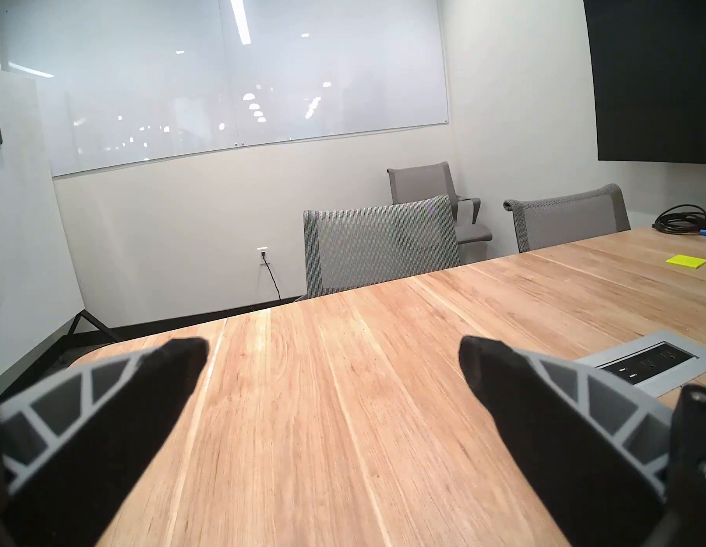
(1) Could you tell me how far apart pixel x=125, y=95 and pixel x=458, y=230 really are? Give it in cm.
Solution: 231.7 cm.
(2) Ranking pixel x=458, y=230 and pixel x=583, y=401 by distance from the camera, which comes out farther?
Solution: Pixel x=458, y=230.
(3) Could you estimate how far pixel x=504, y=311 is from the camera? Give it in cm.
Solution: 71.5 cm.
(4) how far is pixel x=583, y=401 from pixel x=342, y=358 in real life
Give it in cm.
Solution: 56.5 cm.
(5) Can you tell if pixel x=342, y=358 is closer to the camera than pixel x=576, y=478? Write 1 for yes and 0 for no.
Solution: 0
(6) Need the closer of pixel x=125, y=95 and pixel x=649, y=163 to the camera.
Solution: Pixel x=649, y=163.
